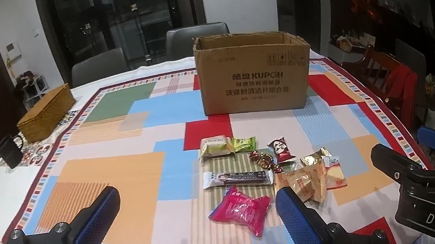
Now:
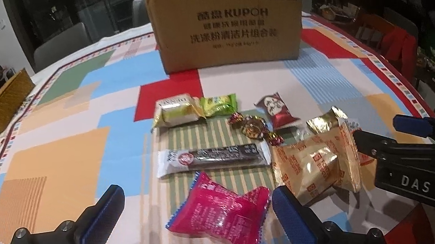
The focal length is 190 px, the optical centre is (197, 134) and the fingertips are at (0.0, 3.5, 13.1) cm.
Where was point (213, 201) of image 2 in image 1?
[239, 201]
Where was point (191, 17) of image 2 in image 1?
[228, 77]
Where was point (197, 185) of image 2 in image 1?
[229, 193]
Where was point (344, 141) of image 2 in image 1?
[320, 172]
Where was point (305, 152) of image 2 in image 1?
[293, 177]
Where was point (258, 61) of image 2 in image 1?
[273, 110]
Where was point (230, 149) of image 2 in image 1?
[249, 174]
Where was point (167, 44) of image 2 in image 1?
[208, 94]
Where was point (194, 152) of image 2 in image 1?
[227, 174]
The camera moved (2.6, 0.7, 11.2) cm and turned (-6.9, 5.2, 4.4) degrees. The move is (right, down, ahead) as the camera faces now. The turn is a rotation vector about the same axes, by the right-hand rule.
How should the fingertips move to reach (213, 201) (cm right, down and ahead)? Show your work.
Match in image 1: (239, 201)
Lens distortion: too large to triangulate
Depth ≈ 12.5 cm
Right of the camera ≈ 1.1 cm
Down from the camera ≈ 4.7 cm
From the fingertips = (right, down, depth) - fingertips = (1.1, 4.7, 12.5) - (0.0, 3.5, 13.1) = (1.1, 1.2, -0.6) cm
Would closing now pinch that exact spot? yes
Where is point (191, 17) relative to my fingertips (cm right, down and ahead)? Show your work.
Match in image 1: (228, 77)
Lens distortion: too large to triangulate
Depth ≈ 22.5 cm
Right of the camera ≈ -0.8 cm
Down from the camera ≈ -16.1 cm
From the fingertips = (right, down, depth) - fingertips = (-0.8, -16.1, 22.5) - (0.0, 3.5, 13.1) = (-0.8, -19.6, 9.4) cm
Would closing now pinch that exact spot? no
